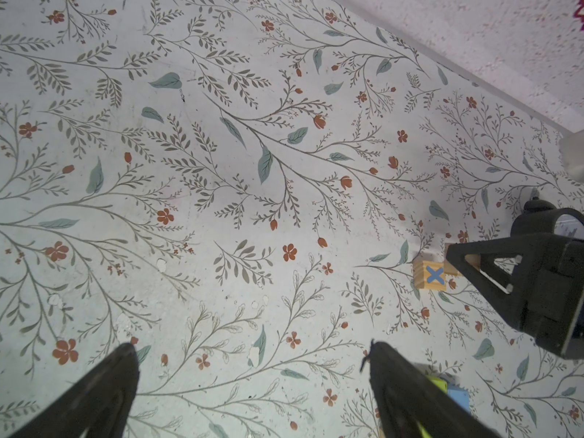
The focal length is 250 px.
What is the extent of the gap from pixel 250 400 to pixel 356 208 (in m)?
0.213

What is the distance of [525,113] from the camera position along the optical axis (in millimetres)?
445

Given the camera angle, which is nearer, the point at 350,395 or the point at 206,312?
the point at 206,312

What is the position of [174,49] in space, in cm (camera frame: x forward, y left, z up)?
(25.1, 12.8, 17.3)

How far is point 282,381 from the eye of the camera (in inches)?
9.30

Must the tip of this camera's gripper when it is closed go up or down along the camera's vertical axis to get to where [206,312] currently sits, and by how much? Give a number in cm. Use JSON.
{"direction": "down", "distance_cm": 3.1}

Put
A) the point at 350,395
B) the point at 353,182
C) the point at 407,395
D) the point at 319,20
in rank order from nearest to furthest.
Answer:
the point at 407,395 → the point at 350,395 → the point at 353,182 → the point at 319,20

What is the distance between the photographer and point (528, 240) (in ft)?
0.668

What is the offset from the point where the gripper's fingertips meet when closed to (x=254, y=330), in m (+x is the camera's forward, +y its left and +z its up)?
(0.141, 0.023, -0.049)

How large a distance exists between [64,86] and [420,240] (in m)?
0.413

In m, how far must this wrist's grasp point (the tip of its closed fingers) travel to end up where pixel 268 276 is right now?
0.155

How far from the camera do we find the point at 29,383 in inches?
6.45

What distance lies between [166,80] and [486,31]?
0.454 metres

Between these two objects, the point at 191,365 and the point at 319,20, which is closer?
the point at 191,365

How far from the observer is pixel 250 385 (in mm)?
225

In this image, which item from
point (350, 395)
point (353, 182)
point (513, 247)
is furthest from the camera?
point (353, 182)

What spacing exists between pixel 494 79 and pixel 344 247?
0.377 meters

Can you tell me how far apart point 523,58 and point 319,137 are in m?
0.367

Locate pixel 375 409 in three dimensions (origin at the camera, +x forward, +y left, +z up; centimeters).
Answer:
(26.6, -8.2, -18.0)

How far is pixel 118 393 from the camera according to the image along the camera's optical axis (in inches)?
2.91

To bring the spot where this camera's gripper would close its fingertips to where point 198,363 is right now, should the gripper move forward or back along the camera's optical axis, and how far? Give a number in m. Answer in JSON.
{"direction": "forward", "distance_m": 0.118}

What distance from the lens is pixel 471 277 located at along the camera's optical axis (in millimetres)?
245

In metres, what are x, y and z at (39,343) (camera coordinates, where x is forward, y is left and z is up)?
(0.170, 0.200, -0.093)

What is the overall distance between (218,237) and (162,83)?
0.531ft

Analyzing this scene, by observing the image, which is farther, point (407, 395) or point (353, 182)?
point (353, 182)

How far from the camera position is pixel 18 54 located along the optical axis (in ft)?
0.638

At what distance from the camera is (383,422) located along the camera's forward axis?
0.094m
